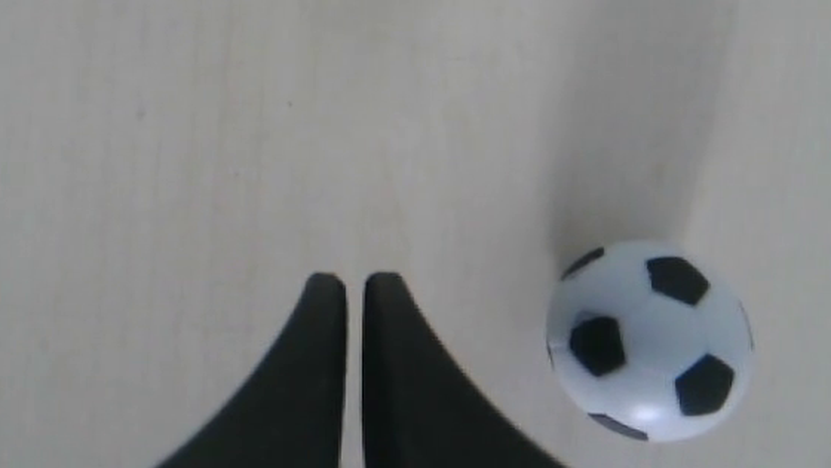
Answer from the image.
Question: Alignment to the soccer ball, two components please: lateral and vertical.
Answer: Right: 0.047 m, then down: 0.002 m.

